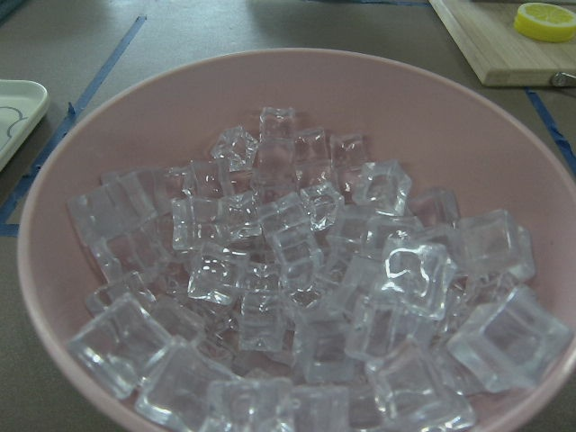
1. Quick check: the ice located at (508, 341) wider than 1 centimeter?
yes
